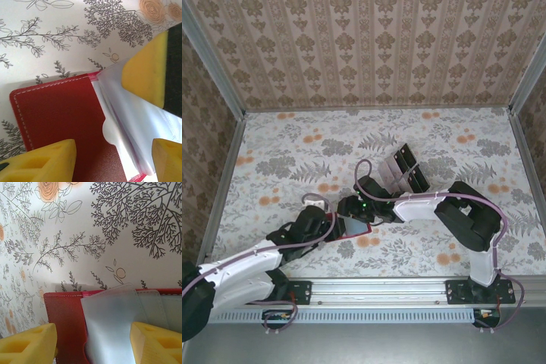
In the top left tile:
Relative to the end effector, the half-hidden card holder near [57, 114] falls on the left.
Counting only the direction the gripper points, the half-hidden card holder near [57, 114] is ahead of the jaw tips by two centimetres.
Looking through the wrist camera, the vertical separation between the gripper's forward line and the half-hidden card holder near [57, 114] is one centimetre up.
